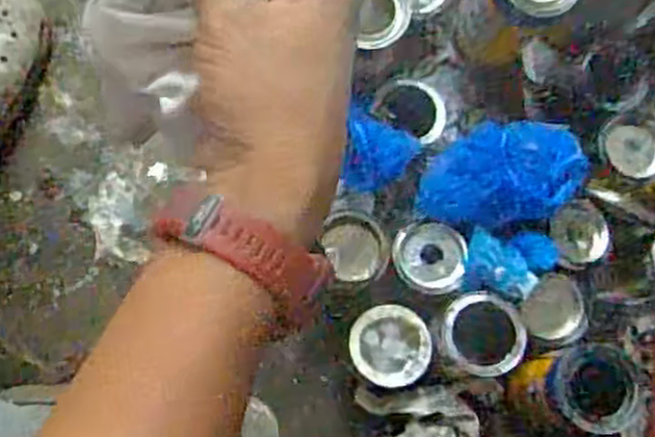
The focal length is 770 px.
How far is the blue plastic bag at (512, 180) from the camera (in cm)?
71.2
